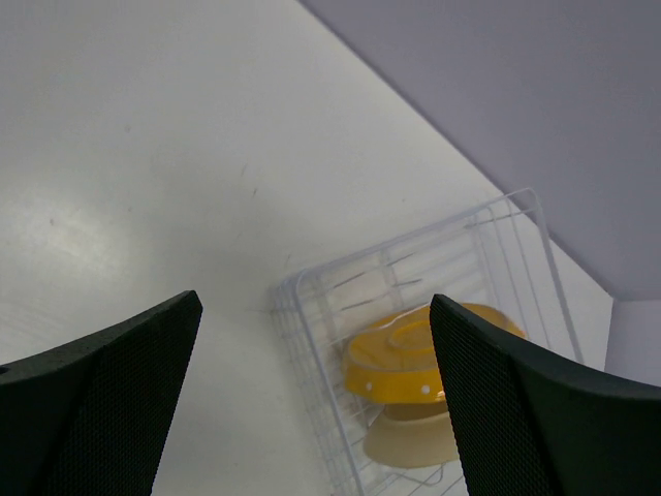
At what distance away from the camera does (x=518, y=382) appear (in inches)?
3.15

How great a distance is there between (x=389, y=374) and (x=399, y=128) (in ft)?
1.216

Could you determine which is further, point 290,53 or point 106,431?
point 290,53

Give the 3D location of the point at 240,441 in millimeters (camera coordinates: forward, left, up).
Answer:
(418, 92, -199)

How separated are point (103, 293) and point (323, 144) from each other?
12.00 inches

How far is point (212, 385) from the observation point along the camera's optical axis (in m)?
0.410

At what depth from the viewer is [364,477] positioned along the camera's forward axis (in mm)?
491

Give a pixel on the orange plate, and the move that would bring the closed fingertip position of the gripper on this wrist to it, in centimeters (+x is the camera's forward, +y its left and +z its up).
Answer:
[413,362], offset (23.2, -8.6, -8.8)

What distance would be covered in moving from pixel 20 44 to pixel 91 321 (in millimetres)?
254

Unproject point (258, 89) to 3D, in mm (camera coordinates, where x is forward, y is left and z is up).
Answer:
(476, 83, 191)

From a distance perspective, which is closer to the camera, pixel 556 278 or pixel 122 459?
pixel 122 459

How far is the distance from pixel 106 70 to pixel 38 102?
6.9 cm

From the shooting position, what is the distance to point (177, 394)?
0.415 ft

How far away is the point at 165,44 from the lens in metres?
0.423

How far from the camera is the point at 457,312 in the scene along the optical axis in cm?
12.1

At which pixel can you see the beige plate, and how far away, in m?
[413,439], 0.343 m

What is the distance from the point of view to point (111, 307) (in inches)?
14.56

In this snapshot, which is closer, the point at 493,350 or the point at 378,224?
the point at 493,350

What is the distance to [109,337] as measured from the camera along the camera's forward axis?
9.8 centimetres
